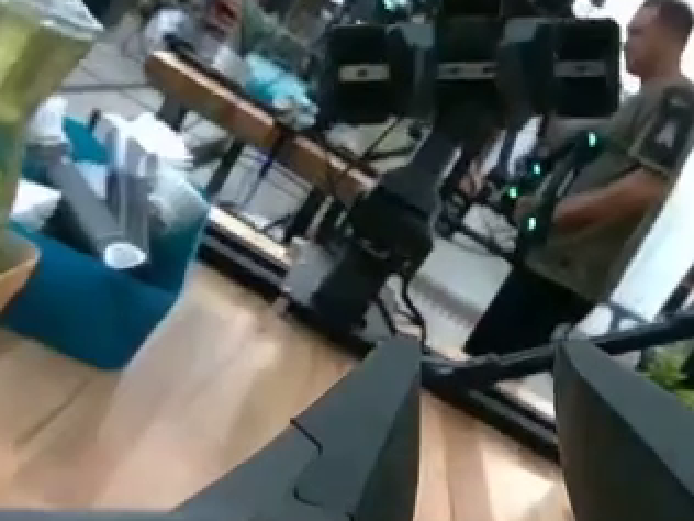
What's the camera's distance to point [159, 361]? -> Estimated at 518 millimeters.
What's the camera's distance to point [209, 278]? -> Estimated at 697 millimeters.
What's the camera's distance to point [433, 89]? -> Estimated at 460 millimeters.
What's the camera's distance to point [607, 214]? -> Estimated at 1836 millimeters.
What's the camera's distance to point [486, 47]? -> Estimated at 464 millimeters.
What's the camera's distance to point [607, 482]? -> Estimated at 80 millimeters.
